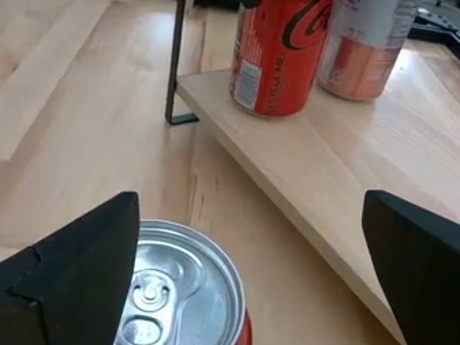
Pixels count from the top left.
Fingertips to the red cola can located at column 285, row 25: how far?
22.2 centimetres.
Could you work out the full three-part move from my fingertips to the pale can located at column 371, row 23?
Right by 11.4 centimetres; up by 1.1 centimetres; forward by 27.2 centimetres.
